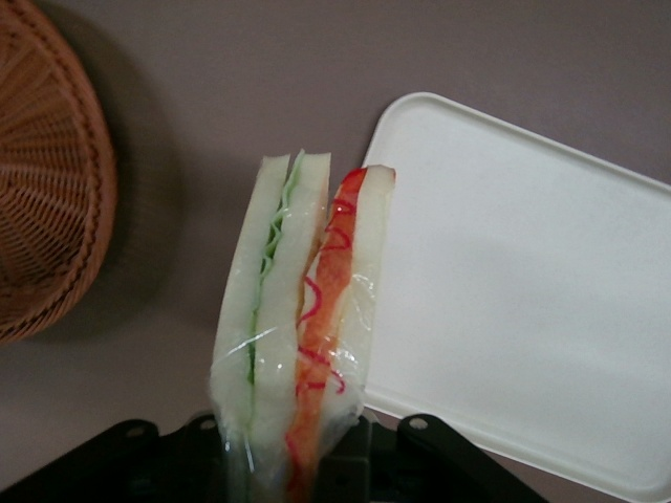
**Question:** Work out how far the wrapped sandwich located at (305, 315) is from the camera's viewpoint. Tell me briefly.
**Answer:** Depth: 4.8 in.

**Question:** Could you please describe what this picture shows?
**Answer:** A black gripper holds a sandwich in clear plastic wrap above a grayish-brown surface, with part of a brown woven basket on the left and a white tray on the right.

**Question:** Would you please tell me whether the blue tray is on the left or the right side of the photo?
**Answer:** The tray is on the right, but it is white rather than blue.

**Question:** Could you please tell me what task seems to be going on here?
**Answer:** The gripper seems to be moving a wrapped sandwich, perhaps between the basket and the tray.

